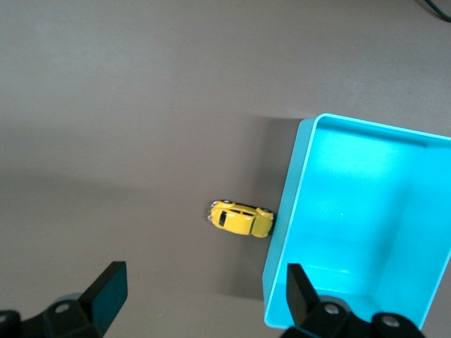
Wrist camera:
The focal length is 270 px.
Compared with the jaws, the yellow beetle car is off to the right.
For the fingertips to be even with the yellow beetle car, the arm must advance 274 millimetres.
